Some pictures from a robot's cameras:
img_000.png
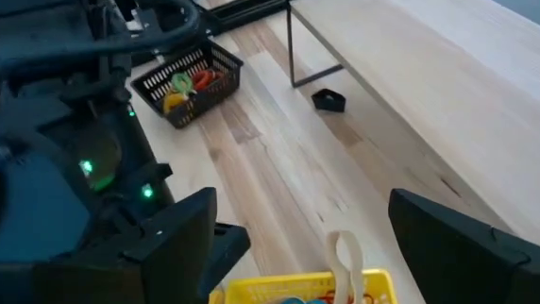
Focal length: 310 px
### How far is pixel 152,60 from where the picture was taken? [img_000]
61.8 cm

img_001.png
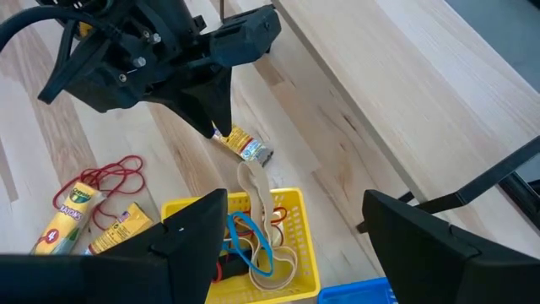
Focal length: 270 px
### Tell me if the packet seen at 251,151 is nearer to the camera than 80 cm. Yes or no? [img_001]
Yes

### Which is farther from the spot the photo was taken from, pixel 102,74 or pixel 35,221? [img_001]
Pixel 35,221

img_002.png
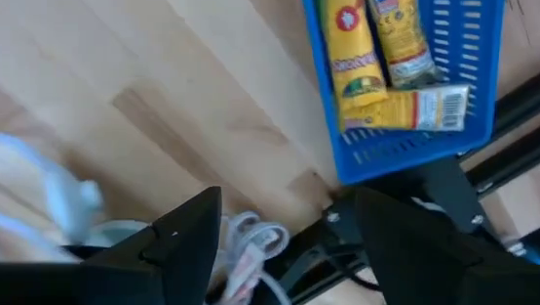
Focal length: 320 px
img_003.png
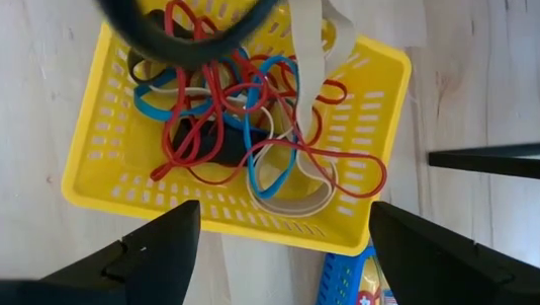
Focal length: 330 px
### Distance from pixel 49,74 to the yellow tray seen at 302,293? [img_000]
27.5 cm

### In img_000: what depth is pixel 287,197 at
40.1 cm

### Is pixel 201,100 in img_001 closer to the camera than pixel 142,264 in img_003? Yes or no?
No

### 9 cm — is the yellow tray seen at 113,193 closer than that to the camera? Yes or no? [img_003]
No

